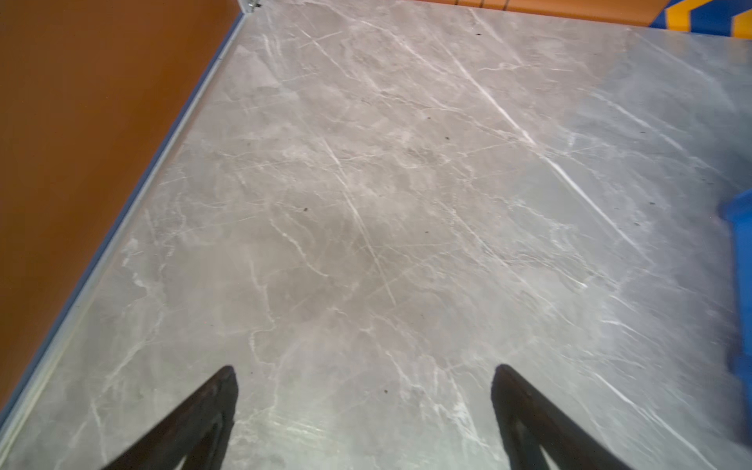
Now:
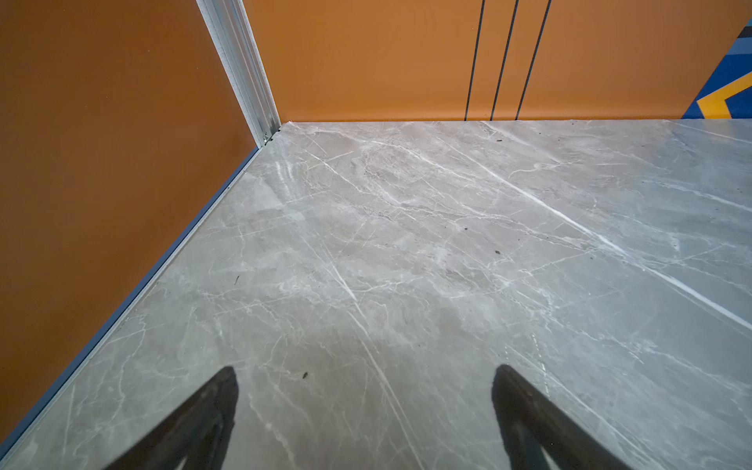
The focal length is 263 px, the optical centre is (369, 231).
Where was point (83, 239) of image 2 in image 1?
[113, 101]
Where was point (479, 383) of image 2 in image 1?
[413, 217]
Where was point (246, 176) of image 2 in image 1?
[240, 50]
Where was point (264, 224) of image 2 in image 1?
[264, 100]
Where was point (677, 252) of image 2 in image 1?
[569, 146]
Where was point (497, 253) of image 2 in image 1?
[447, 138]
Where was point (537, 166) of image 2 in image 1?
[501, 65]
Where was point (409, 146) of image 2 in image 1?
[396, 31]
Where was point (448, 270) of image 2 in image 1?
[408, 149]
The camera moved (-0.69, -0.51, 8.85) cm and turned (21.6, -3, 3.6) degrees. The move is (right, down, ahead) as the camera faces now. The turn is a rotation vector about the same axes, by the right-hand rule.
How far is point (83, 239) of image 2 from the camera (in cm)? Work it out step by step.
Match in image 1: (113, 101)
Lens distortion: small, but non-square pixels can throw off triangulation
Depth ≈ 24.0 cm
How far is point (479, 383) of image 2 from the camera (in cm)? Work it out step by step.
Match in image 1: (413, 217)
Lens distortion: small, but non-square pixels can throw off triangulation
Depth ≈ 16.3 cm
